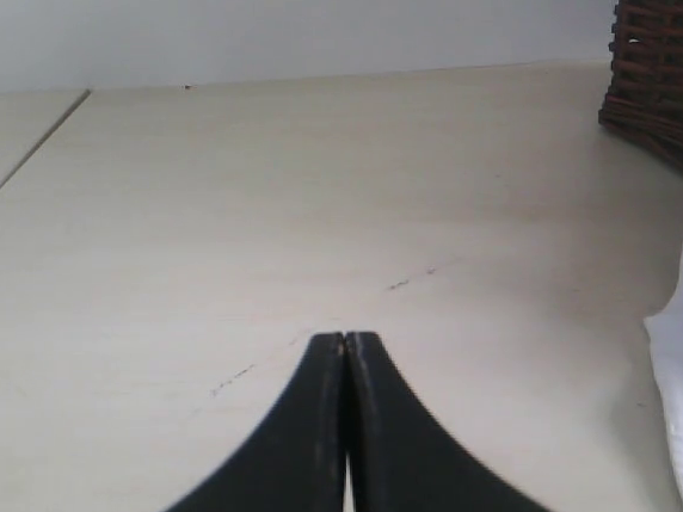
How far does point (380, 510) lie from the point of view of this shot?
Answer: 2.5 inches.
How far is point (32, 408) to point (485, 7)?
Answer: 20.9 inches.
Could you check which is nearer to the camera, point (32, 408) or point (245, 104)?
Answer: Point (32, 408).
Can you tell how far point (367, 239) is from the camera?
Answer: 16.3 inches.
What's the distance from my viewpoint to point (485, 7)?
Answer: 23.2 inches.
